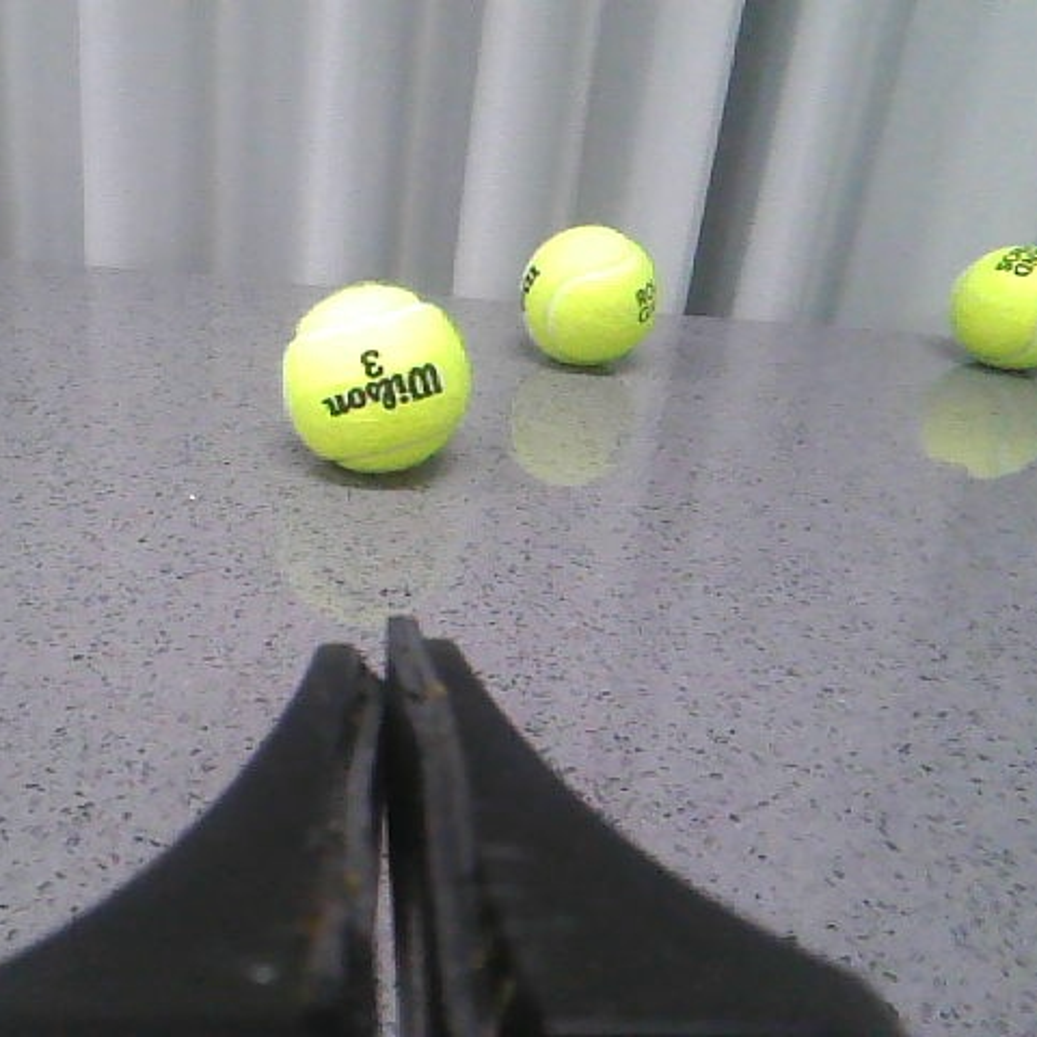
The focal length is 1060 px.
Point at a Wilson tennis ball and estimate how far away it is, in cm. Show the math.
Location: (1009, 301)
Edges: (1009, 247), (1009, 368)
Size in pixels = 368 - 247 = 121 px
True size ~ 6.3 cm
Depth = focal length * true size / size in pixels = 1060 * 6.3 / 121 = 55.2 cm
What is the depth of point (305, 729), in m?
0.090
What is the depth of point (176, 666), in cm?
26.8
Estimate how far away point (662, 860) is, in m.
0.218
